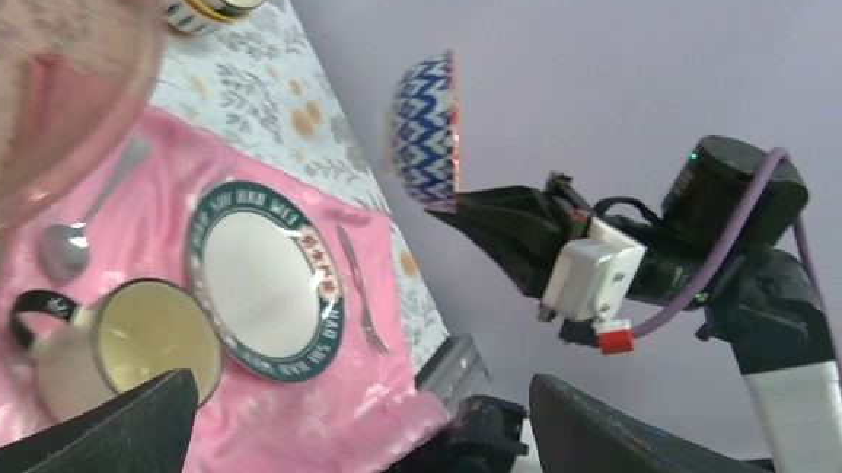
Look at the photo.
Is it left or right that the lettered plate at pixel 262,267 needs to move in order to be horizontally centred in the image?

right

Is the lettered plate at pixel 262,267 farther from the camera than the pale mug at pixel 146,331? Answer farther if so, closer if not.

farther

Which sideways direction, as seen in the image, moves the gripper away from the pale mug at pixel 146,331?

right

